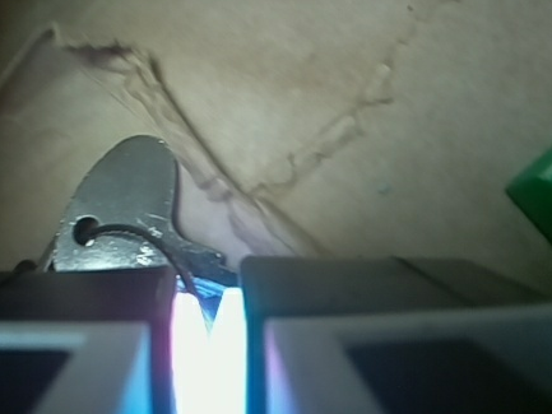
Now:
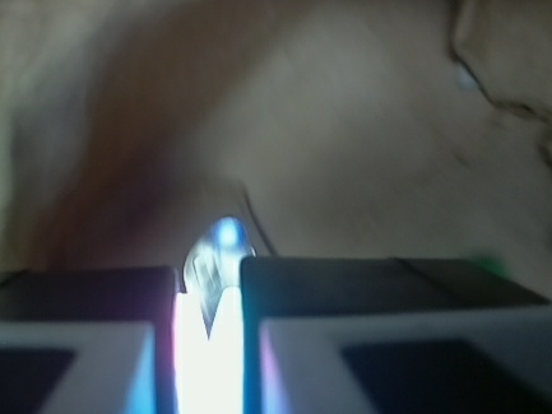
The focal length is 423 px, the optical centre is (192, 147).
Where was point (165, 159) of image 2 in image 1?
[14, 28]
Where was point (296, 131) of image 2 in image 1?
out of view
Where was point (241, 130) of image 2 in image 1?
out of view
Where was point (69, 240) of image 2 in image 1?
out of view
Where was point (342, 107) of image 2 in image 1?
out of view
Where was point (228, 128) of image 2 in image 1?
out of view
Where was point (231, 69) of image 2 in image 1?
out of view
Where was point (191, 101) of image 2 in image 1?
out of view
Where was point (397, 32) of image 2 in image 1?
out of view
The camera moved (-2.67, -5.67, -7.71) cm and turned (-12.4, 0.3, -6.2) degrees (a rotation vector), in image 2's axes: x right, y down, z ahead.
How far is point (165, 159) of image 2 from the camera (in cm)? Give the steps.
In image 1: (14, 28)
Lens distortion: small
With the camera's turn undone = (14, 28) rotated by (12.4, -0.3, 6.2) degrees = (15, -101)
Disparity in y = -101 - 159 = -260 px
Pixels from centre = -101 - 147 = -248 px
Depth = (focal length * move down - pixels from centre * move ahead) / disparity = (423 * (-5.67) - (-248) * (-7.71)) / (-260) = (-2398.41 - 1912.08) / (-260) = -4310.49 / (-260) = 16.6 cm
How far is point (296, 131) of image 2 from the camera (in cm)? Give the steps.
In image 1: out of view, so can't triangulate
Estimated depth ~ 16.0 cm
